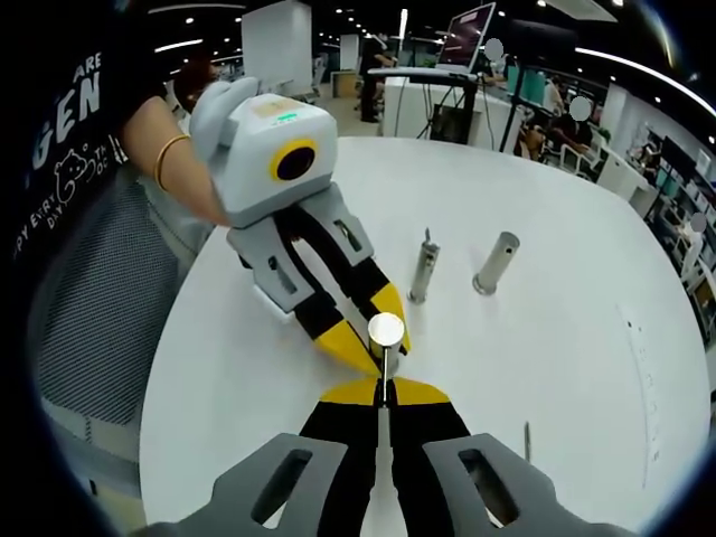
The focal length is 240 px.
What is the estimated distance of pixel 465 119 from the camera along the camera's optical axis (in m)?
0.623

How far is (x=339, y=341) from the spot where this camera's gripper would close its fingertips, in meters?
0.033

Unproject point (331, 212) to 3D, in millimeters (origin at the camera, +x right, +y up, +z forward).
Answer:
(-28, 42, 156)

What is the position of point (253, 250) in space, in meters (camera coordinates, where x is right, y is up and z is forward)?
(-0.071, 0.014, 0.126)

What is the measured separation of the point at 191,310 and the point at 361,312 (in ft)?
0.612

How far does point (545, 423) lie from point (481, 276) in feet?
0.503

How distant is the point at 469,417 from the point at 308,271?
0.514 feet

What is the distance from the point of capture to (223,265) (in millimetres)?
231

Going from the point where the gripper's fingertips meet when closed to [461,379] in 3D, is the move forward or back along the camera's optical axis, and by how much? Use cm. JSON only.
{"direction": "forward", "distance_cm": 3.7}

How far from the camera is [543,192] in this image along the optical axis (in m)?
0.361

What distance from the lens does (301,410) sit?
0.481ft

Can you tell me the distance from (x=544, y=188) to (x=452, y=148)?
0.220 meters

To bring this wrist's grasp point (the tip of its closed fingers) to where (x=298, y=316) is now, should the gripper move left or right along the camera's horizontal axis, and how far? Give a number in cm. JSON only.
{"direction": "left", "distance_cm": 4.7}

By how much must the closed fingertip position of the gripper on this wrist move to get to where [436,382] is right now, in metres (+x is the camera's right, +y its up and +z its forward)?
(0.044, -0.021, 0.036)

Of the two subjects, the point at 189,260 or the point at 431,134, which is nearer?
the point at 189,260

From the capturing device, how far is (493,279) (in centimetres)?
19.8

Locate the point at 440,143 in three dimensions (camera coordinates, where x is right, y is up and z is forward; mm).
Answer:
(151, 294, 466)

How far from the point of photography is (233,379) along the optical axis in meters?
0.155

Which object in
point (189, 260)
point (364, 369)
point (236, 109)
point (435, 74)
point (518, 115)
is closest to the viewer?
point (236, 109)

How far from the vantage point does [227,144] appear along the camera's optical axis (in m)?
0.094

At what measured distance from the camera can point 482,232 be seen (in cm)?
27.2

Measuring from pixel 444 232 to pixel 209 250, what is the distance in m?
0.293

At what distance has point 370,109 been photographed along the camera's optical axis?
111.20 inches

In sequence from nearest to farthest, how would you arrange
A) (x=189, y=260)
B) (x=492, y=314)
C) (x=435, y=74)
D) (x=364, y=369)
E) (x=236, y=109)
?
(x=236, y=109) < (x=364, y=369) < (x=492, y=314) < (x=189, y=260) < (x=435, y=74)

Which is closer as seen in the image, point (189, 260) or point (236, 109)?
point (236, 109)

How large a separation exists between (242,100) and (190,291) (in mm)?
215

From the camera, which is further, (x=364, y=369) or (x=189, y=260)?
(x=189, y=260)
